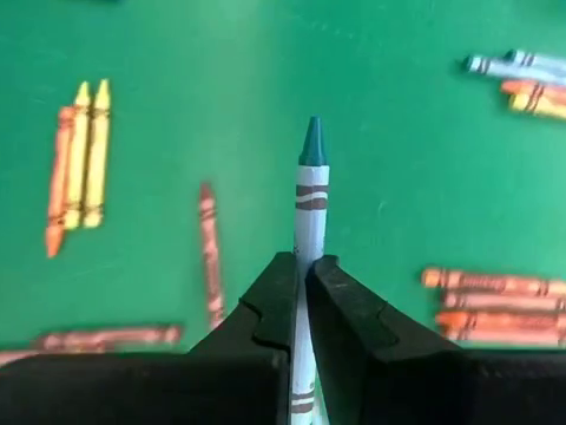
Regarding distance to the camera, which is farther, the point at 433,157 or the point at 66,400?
the point at 433,157

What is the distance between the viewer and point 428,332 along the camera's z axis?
0.066m

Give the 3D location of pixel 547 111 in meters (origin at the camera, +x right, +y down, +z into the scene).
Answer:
(0.164, -0.063, 0.240)

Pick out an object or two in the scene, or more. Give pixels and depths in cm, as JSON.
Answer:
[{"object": "light blue crayon", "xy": [309, 194], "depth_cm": 9.9}]

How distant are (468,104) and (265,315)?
23.1cm

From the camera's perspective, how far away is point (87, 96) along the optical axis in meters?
0.239

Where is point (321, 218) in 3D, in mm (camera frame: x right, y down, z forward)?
(10, 2, 101)

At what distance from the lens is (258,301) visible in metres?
0.075

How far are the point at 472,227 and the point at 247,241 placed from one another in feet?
0.460

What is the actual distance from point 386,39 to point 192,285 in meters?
0.199

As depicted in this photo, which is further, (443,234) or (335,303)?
(443,234)

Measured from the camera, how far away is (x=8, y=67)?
0.241 metres

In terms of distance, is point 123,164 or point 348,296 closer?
point 348,296

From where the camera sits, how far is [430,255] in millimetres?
240

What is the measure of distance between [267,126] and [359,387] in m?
0.196

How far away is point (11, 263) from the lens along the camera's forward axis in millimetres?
233

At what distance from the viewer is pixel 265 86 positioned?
0.244 metres

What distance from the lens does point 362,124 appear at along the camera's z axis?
244 millimetres
